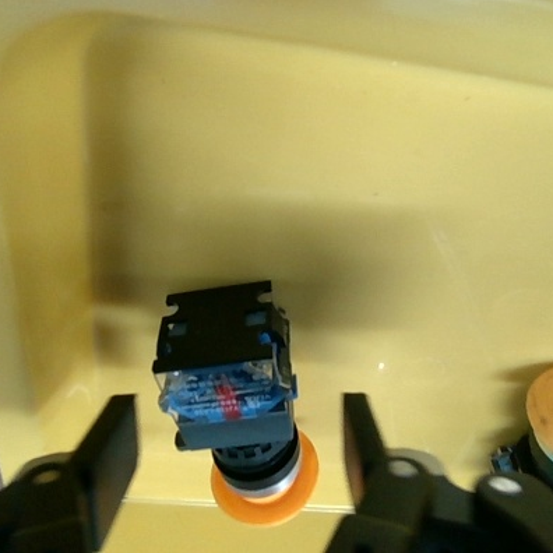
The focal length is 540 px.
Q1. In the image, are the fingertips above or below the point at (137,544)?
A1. The fingertips appear above the point at (137,544) in the image.

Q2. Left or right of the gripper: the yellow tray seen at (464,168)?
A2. Hmm, right.

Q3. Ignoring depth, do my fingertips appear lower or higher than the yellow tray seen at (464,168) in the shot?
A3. In the shot, the fingertips appear lower than the yellow tray seen at (464,168).

